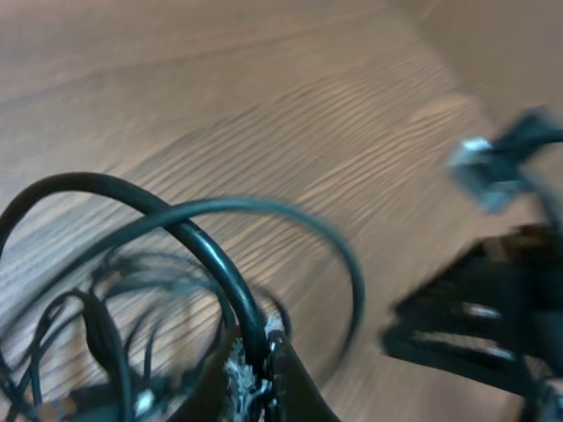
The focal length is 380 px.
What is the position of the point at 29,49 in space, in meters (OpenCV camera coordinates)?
(-0.242, -0.155, 0.352)

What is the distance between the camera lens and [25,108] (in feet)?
1.069

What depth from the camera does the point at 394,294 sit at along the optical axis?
1.482 ft

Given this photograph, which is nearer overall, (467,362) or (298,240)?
(467,362)

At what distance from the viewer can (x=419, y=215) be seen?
0.538m

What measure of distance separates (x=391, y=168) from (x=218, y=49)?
0.285 meters

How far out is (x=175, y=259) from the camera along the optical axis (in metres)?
0.337

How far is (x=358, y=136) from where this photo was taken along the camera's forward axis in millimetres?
546

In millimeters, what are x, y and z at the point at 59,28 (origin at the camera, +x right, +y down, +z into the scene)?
(-229, -188, 378)

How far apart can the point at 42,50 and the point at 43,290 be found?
0.237 meters

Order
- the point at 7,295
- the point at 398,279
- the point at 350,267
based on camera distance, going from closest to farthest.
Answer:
1. the point at 7,295
2. the point at 350,267
3. the point at 398,279

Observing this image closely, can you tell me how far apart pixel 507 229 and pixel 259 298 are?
478 mm

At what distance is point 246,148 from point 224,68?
0.383 feet

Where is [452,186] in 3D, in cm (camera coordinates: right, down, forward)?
(26.7, -3.8, 61.0)

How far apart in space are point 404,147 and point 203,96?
319mm

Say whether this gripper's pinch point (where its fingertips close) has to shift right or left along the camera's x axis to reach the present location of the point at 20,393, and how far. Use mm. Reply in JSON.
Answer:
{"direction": "left", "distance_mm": 170}

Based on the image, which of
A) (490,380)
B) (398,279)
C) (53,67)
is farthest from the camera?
(398,279)

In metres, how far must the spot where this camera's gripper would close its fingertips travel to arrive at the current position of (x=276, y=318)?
0.277

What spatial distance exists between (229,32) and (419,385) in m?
0.487

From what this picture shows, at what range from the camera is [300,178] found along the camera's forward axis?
456 mm

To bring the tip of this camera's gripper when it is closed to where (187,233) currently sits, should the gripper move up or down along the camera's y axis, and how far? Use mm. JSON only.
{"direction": "up", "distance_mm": 28}

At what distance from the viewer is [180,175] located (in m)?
0.376

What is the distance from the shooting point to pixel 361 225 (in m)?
0.472

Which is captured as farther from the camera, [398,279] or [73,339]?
[398,279]

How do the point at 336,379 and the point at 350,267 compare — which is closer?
the point at 336,379

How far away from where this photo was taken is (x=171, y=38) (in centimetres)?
44.8

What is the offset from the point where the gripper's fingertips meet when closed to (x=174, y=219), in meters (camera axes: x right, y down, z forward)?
(-0.024, -0.032, 0.009)
